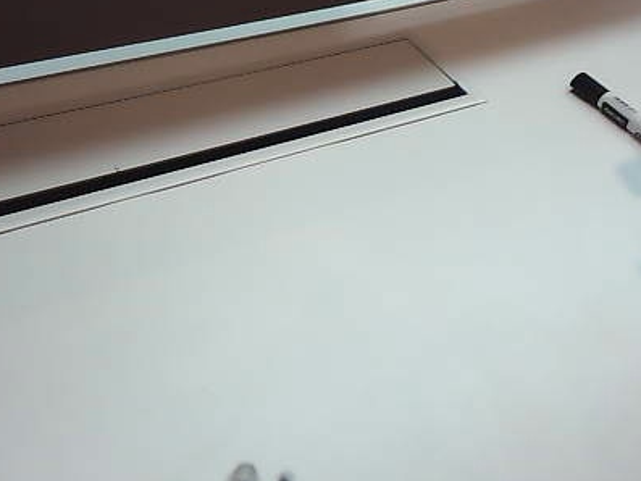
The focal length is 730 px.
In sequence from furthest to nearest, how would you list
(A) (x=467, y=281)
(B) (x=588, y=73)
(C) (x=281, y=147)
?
(B) (x=588, y=73)
(C) (x=281, y=147)
(A) (x=467, y=281)

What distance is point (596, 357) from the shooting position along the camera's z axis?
0.419 metres

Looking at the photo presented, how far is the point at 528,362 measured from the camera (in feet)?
1.355

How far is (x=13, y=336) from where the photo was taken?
40.1 cm

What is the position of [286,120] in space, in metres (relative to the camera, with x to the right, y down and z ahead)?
(-0.026, -0.092, 0.554)

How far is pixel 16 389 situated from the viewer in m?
0.379

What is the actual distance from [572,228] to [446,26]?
0.875 feet

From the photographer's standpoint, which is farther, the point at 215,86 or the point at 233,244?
the point at 215,86

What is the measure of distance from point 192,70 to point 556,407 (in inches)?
14.87

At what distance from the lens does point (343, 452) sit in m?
0.367

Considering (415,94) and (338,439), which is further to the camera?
(415,94)

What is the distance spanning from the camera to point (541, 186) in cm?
52.3

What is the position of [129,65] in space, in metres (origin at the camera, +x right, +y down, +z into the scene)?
(-0.153, -0.141, 0.589)

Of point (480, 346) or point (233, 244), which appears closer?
point (480, 346)

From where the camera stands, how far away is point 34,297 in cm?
42.0

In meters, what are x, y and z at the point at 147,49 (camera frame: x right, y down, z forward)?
(-0.143, -0.159, 0.605)

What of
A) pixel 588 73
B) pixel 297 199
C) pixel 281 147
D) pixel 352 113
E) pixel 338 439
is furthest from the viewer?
pixel 588 73

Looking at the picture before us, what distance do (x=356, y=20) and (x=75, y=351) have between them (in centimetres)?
41.1

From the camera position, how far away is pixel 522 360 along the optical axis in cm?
41.4

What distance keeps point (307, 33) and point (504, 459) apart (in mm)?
415

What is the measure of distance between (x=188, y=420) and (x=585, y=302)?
246 mm

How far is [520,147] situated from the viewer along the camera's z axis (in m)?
0.553

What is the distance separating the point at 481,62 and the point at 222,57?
225mm
